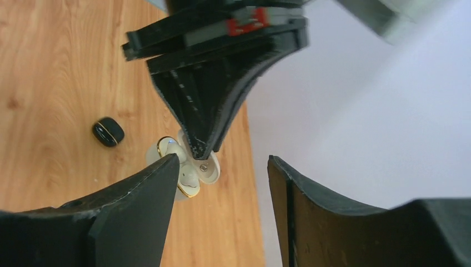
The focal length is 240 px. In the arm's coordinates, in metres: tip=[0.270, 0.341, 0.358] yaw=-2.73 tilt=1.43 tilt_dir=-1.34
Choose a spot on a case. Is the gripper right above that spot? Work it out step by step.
Case: at (189, 180)
Spot straight below the gripper: (50, 212)
Gap right in the picture ~ 0.014 m
Gap up in the picture ~ -0.001 m
Picture right, in the arm's axes = (cos(yaw), sin(yaw)) = (cos(-2.73), sin(-2.73)) = (-0.916, -0.400)
Picture up, in the arm's axes = (-sin(yaw), cos(yaw)) = (0.400, -0.916)
Move = gap right * picture right + gap up * picture up = 0.014 * (-0.916, -0.400) + (-0.001) * (0.400, -0.916) = (-0.013, -0.005) m
New position = tip + move = (0.270, 0.341) + (-0.013, -0.005) = (0.257, 0.336) m
Distance to move = sqrt((-0.013)**2 + (-0.005)**2) = 0.014 m
Lined up (within 0.02 m)? 0.014 < 0.02, so yes
